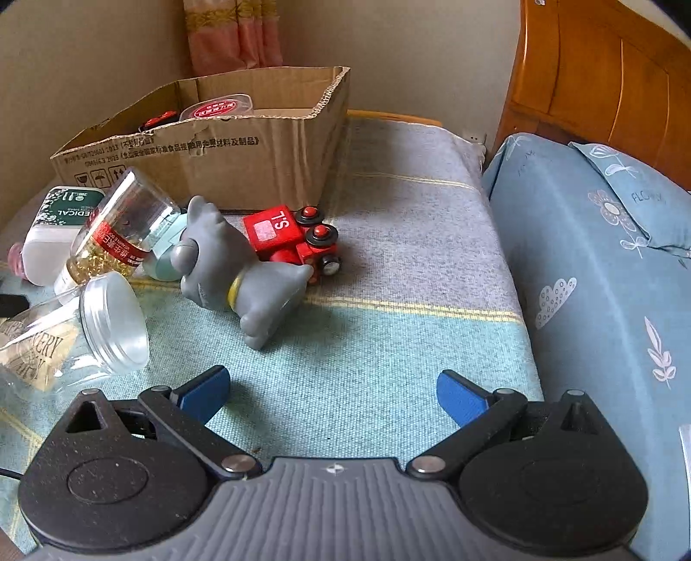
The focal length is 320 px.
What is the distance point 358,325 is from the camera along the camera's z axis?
176mm

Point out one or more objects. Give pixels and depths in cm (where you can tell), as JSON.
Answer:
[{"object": "red wooden toy train car", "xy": [294, 240], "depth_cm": 18.0}, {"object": "empty clear plastic jar", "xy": [87, 332]}, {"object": "red band", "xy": [114, 237]}, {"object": "grey rubber animal toy", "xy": [233, 268], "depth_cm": 14.7}]

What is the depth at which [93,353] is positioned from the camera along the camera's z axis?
0.397ft

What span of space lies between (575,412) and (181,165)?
25.9cm

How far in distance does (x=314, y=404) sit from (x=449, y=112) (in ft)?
3.612

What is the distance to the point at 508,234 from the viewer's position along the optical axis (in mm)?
726

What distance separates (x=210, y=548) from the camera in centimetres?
3.4

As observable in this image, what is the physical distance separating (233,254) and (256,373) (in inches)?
2.35

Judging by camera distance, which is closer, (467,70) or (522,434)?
(522,434)

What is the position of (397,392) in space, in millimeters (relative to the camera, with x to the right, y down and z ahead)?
(31, 47, 151)

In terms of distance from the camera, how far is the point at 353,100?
0.945 m

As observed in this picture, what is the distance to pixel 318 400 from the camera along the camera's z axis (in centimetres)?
14.8

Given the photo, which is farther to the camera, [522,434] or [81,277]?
[81,277]

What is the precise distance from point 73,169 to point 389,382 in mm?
304

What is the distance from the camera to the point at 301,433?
13.7 cm

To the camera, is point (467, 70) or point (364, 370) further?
point (467, 70)

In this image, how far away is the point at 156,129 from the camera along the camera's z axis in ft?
0.584

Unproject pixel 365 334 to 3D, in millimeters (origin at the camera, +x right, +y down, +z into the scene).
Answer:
(17, 20, 172)
